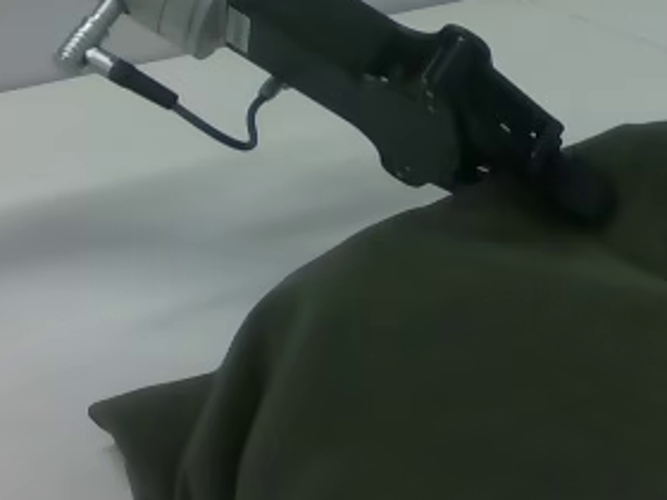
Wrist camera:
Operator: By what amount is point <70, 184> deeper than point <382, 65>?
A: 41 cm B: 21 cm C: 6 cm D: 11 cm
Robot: B
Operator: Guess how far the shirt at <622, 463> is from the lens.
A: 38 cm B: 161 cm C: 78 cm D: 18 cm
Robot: A
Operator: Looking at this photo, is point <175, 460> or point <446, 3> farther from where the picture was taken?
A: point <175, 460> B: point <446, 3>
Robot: B
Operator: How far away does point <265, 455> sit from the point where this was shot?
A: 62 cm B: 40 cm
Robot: B
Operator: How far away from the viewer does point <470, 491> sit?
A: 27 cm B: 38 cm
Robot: B
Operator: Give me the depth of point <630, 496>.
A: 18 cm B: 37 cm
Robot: B
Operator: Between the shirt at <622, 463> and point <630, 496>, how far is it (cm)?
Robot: 1 cm.
